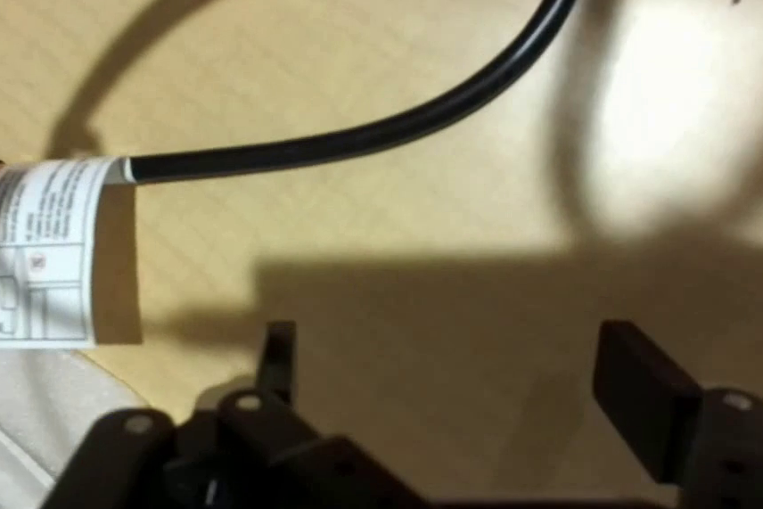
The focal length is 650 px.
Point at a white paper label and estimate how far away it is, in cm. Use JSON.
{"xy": [28, 207], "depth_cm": 18.8}
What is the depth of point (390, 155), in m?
0.184
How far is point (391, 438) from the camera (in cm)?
19.3
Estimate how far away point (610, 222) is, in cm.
17.0
